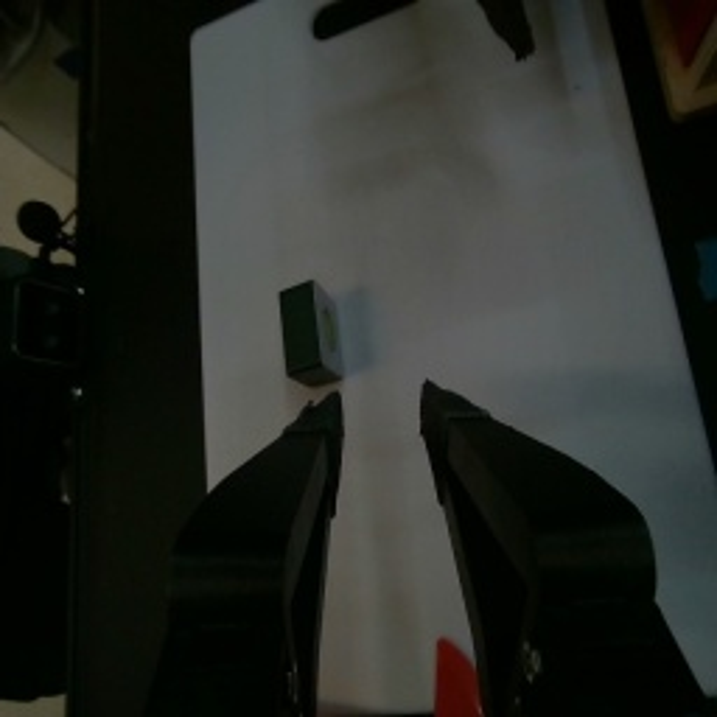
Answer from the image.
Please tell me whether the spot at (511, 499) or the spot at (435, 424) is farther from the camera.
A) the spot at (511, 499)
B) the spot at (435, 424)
B)
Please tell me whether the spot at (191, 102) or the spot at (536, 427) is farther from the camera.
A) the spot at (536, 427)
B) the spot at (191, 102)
B)
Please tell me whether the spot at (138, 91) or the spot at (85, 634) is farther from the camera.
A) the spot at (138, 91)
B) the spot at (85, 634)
A)
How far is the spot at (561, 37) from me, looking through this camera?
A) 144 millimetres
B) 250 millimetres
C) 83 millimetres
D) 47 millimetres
B)
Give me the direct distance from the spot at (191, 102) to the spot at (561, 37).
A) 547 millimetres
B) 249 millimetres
B)
